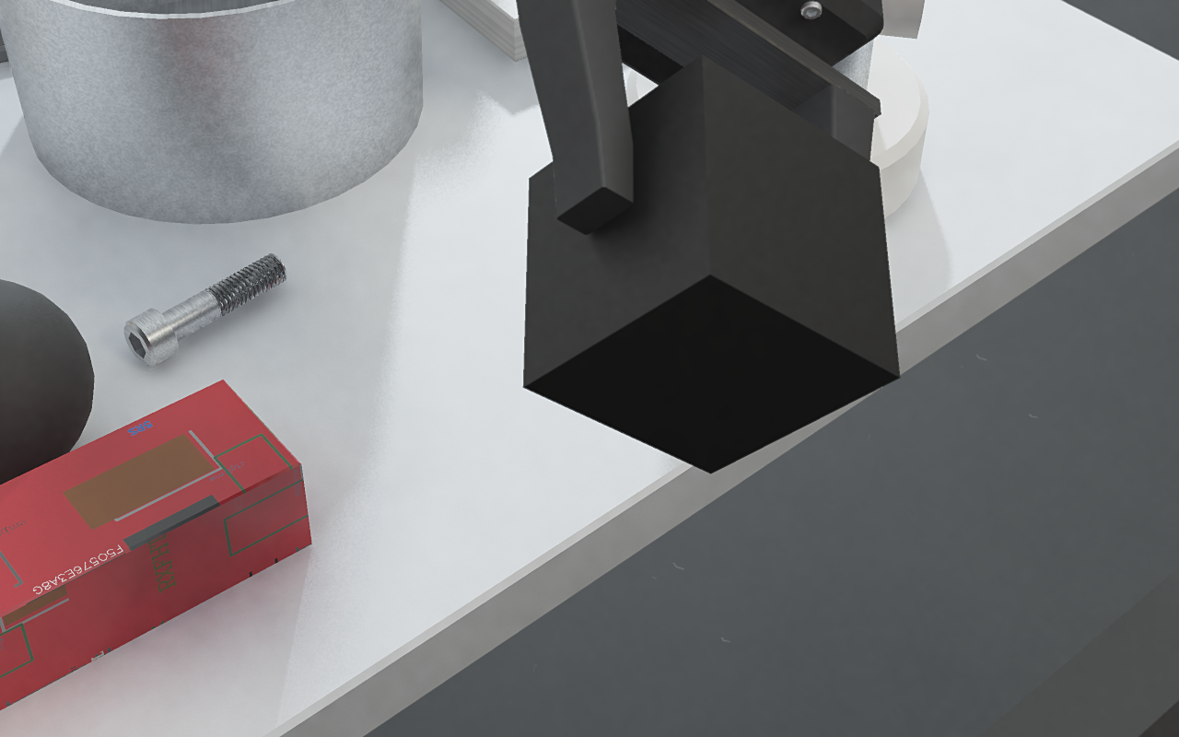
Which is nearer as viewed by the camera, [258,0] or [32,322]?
[32,322]

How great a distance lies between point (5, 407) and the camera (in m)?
0.574

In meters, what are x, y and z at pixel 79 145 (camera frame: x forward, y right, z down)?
(0.710, -0.196, -0.086)

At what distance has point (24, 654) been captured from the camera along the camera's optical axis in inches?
21.41

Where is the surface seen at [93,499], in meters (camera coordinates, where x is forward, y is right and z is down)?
(0.562, -0.151, 0.040)

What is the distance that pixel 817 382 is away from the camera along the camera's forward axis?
39.7cm

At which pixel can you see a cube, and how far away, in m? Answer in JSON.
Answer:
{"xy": [715, 278], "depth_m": 0.365}

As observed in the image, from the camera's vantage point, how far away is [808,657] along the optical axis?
1.337m

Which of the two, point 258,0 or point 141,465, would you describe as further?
point 258,0

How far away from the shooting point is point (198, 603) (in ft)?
1.907

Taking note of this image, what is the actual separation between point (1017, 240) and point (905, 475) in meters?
0.765

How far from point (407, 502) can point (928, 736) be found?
30.09 inches

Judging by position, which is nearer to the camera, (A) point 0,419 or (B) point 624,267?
(B) point 624,267

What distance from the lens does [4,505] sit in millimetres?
560

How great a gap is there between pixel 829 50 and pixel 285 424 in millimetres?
263

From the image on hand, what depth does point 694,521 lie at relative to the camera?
143.1 centimetres

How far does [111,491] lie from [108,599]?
0.033m

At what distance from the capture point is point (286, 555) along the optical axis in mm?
596
